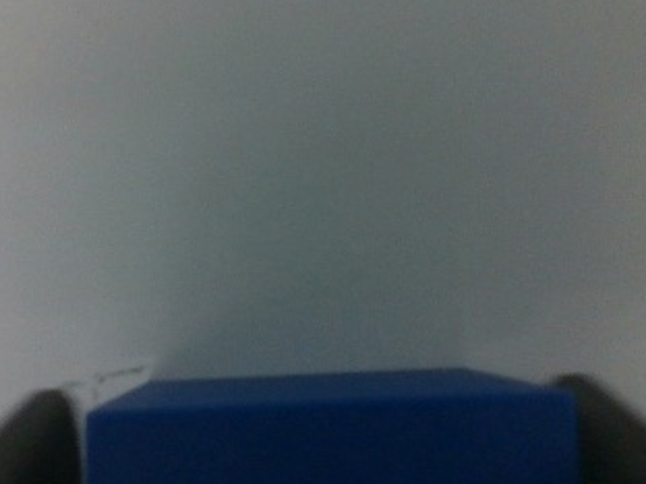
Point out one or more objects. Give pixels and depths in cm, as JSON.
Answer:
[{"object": "blue cube", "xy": [330, 474], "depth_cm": 10.3}]

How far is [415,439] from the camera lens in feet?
0.34

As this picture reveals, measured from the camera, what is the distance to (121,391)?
0.491 feet

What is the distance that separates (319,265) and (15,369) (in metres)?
0.05

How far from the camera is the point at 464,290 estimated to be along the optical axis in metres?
0.15

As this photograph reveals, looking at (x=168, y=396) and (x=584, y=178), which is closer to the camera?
(x=168, y=396)

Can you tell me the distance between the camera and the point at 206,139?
154 millimetres

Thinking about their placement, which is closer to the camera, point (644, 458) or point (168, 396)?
point (644, 458)

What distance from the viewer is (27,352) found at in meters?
0.15

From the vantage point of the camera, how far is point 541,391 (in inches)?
4.35

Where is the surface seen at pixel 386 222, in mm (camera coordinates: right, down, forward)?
(10, -3, 155)

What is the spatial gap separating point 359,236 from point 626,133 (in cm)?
4.8

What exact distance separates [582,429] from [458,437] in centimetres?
1.3

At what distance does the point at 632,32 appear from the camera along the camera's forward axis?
16.1 centimetres

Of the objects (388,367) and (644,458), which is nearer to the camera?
(644,458)

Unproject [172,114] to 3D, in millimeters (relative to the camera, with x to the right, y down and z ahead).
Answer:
(-25, -21, 154)

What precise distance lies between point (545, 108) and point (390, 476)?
3.12 inches

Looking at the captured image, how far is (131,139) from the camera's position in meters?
0.15
